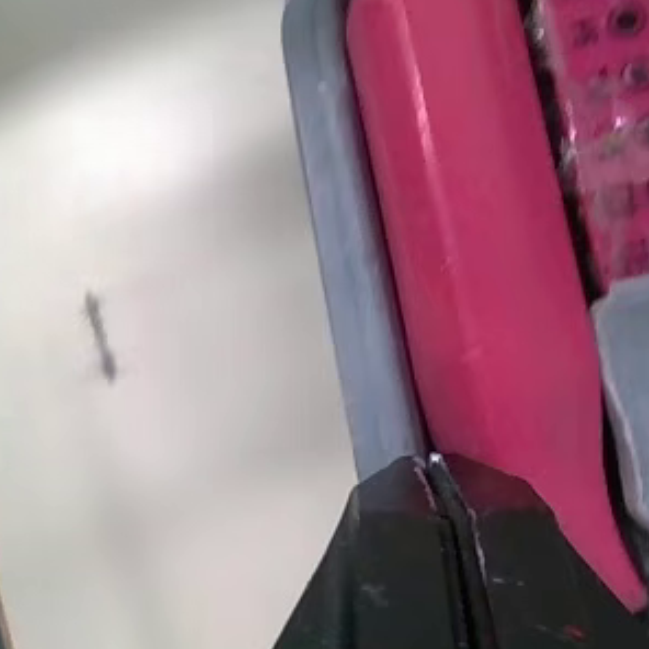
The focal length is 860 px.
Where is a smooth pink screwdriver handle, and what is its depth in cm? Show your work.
Pixel: (501, 343)
Edge pixels: (399, 302), (575, 267)
Span in pixels = √((575 - 399)² + (302 - 267)²) = 179 px
Physical span ≈ 2.3 cm
Distance from the camera = focal length · physical span / span in pixels = 860 · 2.3 / 179 = 11.1 cm
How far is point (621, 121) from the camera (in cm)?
11.3
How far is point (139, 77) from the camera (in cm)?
15.4
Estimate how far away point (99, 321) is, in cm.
15.2
